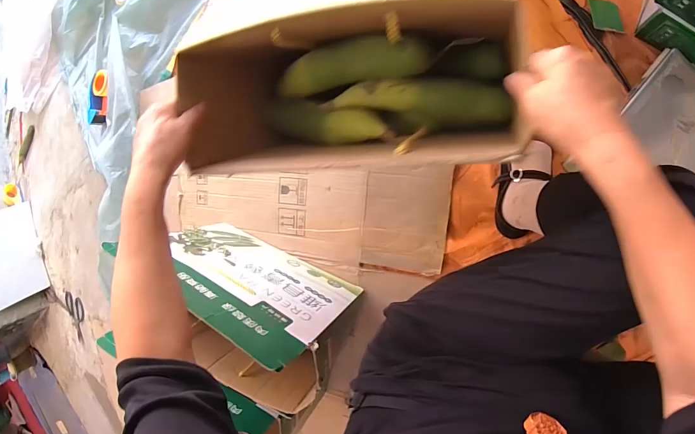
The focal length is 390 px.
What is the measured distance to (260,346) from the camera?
0.457m

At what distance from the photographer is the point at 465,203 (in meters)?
0.689

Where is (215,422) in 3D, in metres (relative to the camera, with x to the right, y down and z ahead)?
(-0.108, 0.150, 0.258)

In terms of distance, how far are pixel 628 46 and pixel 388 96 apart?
483 mm

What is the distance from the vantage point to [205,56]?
15.34 inches

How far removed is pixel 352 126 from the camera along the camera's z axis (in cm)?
49.3

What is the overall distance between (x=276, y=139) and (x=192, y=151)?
6.96 inches

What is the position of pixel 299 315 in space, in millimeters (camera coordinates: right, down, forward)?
(-74, 145, 572)

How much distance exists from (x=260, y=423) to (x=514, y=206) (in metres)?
0.520

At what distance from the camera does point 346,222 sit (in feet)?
2.506

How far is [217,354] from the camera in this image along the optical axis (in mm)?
626

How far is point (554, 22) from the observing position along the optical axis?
1.908 feet

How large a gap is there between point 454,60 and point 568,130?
0.257 meters

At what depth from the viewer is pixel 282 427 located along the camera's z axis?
56.5 centimetres

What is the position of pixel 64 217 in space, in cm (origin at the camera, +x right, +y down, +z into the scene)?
(-102.5, -3.2, 113.2)

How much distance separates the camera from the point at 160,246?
0.342 meters
